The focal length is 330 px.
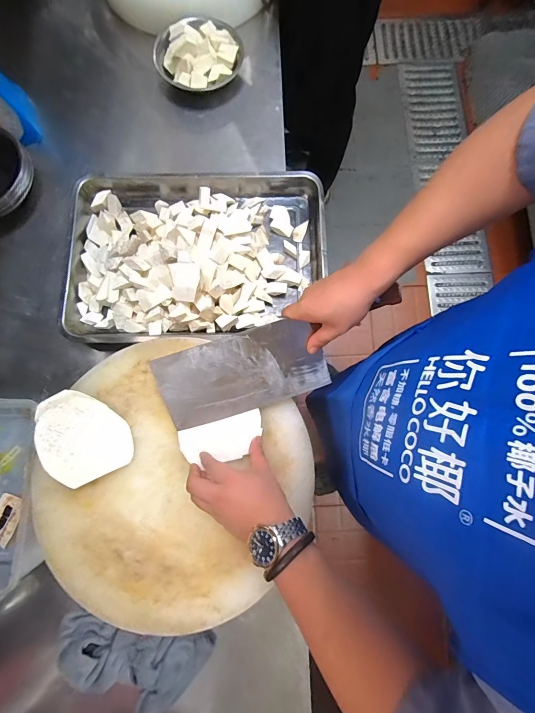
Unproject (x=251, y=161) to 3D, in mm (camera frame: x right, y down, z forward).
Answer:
(-33, -403, 675)

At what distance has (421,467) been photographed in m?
0.262

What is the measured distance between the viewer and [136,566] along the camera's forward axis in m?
0.453

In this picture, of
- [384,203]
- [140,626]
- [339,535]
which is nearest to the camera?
[140,626]

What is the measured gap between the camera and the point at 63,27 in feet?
2.228

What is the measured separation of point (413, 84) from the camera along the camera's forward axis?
4.965ft

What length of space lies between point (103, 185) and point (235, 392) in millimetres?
491

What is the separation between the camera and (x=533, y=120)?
26.2 centimetres

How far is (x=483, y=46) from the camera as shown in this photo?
1531mm

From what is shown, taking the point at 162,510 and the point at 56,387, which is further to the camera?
the point at 56,387

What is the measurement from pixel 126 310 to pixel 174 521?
1.189ft

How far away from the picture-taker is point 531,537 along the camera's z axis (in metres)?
0.184

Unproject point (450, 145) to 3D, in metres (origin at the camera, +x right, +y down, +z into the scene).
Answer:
(0.840, -0.969, 1.498)

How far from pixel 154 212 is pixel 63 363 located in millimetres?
330

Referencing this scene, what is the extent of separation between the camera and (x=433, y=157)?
4.841ft

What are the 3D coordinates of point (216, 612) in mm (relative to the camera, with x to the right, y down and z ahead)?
(-69, 344, 439)

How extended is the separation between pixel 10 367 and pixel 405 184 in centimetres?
160.9

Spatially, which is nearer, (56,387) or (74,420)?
(74,420)

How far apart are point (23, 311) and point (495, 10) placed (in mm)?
2381

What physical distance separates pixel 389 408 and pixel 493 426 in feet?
0.378

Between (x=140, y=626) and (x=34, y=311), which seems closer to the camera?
(x=140, y=626)

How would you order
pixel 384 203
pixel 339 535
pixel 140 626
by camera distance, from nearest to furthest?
pixel 140 626 < pixel 339 535 < pixel 384 203

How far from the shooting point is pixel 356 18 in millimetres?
792
